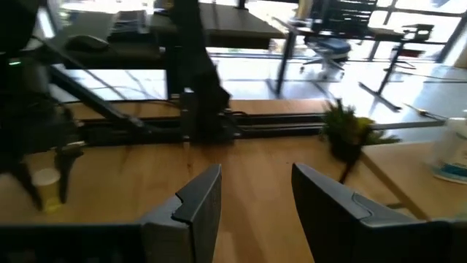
- the white cap distance along gripper axis (centimetres): 18
- Cam view up-or-down from the gripper's centerline for the white cap: down
- the white cap left-right offset from the gripper axis (centimetres; count right as positive): -27
